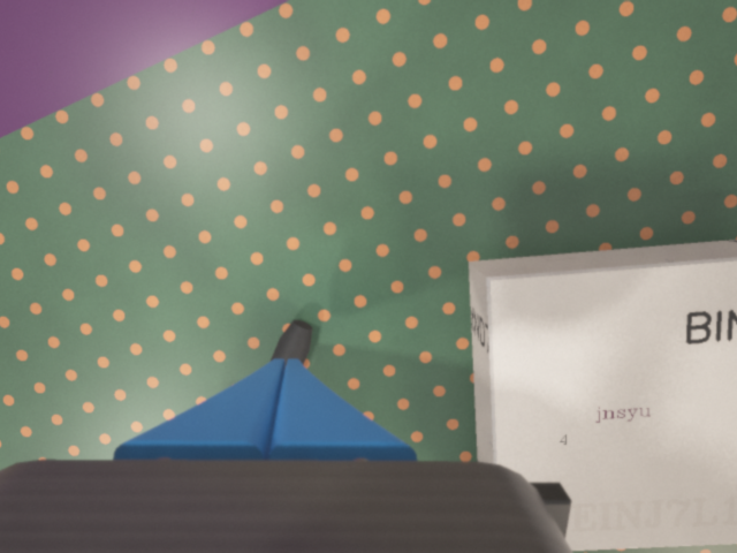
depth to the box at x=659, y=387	15.0 cm
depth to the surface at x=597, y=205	16.6 cm
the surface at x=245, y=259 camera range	16.8 cm
